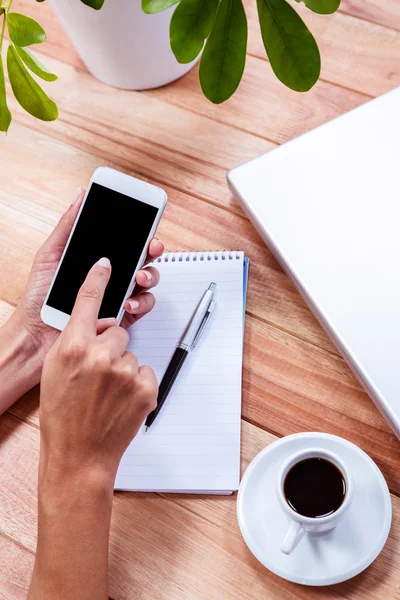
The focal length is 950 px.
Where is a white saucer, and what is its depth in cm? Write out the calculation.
Location: (317, 547)
Edge pixels: (239, 493), (387, 535)
Span in pixels = sqrt((387 - 239)**2 + (535 - 493)**2) = 154 px
Actual span ~ 12.2 cm
Depth = focal length * actual span / span in pixels = 950 * 12.2 / 154 = 75.3 cm
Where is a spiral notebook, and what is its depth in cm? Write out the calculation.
Location: (199, 382)
Edge pixels: (181, 490), (205, 252)
Span in pixels = sqrt((205 - 181)**2 + (490 - 252)**2) = 239 px
Actual span ~ 20.6 cm
Depth = focal length * actual span / span in pixels = 950 * 20.6 / 239 = 81.9 cm
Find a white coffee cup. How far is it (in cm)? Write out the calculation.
Location: (303, 520)
Edge pixels: (289, 553), (325, 450)
Span in pixels = sqrt((325 - 289)**2 + (553 - 450)**2) = 109 px
Actual span ~ 8.2 cm
Depth = focal length * actual span / span in pixels = 950 * 8.2 / 109 = 71.5 cm
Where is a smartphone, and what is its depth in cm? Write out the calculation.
Location: (109, 237)
Edge pixels: (61, 329), (139, 181)
Span in pixels = sqrt((139 - 61)**2 + (329 - 181)**2) = 167 px
Actual span ~ 14.3 cm
Depth = focal length * actual span / span in pixels = 950 * 14.3 / 167 = 81.3 cm
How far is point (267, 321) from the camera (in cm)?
84.5
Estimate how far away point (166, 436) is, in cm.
81.2
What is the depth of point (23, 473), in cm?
82.5
